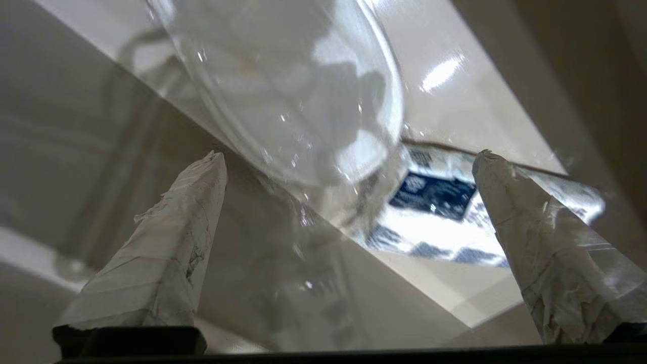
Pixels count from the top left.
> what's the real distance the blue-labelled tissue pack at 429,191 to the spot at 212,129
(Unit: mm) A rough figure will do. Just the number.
170
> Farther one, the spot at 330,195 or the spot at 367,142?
spot at 330,195
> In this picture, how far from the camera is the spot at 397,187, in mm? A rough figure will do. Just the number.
253
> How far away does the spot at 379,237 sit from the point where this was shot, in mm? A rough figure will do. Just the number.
282
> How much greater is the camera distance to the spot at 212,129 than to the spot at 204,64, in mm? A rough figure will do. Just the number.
33
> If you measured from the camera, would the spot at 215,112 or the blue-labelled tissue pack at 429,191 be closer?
spot at 215,112
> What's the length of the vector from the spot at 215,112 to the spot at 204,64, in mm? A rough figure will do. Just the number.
32
